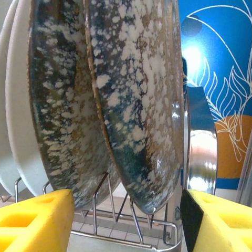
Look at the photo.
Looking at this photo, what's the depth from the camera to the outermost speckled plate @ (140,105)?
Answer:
Roughly 8.3 centimetres
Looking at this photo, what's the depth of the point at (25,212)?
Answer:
Roughly 7.1 centimetres
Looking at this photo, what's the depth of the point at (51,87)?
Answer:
Roughly 8.2 centimetres
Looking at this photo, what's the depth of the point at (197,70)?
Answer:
Roughly 39.3 centimetres
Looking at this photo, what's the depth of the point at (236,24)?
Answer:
Roughly 34.9 centimetres
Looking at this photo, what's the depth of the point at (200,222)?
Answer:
Roughly 7.3 centimetres
